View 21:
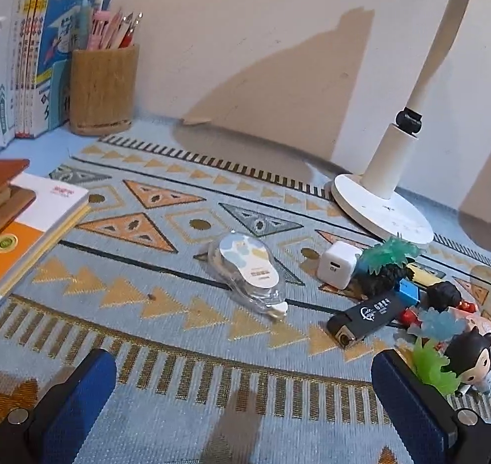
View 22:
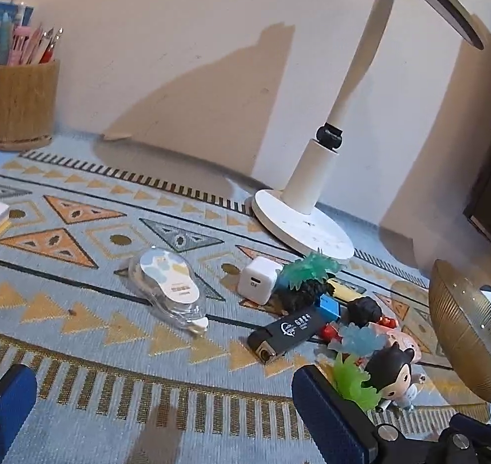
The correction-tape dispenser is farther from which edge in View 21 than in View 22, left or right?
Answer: left
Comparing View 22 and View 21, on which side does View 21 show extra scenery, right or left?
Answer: left
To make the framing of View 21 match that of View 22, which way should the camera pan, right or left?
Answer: right
